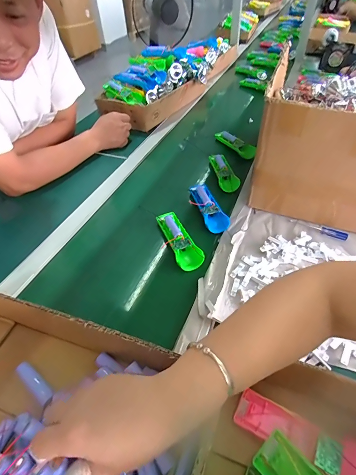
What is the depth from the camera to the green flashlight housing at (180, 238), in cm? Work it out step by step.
Edges: (167, 213), (195, 269)
Actual size across the view ≈ 13.1 cm
Size in the image = √((195 − 167)² + (269 − 213)²) = 63 px
Focal length ≈ 280 px
Distance = focal length × actual size ÷ size in the image = 280 × 13.1 ÷ 63 = 58.2 cm
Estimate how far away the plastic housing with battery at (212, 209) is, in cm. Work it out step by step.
Edges: (191, 186), (224, 231)
Actual size across the view ≈ 13.0 cm
Size in the image = √((224 − 191)² + (231 − 186)²) = 56 px
Distance = focal length × actual size ÷ size in the image = 280 × 13.0 ÷ 56 = 65.0 cm
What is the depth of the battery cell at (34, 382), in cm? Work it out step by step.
Edges: (19, 364), (49, 401)
Actual size across the view ≈ 6.4 cm
Size in the image = √((49 − 19)² + (401 − 364)²) = 48 px
Distance = focal length × actual size ÷ size in the image = 280 × 6.4 ÷ 48 = 37.3 cm
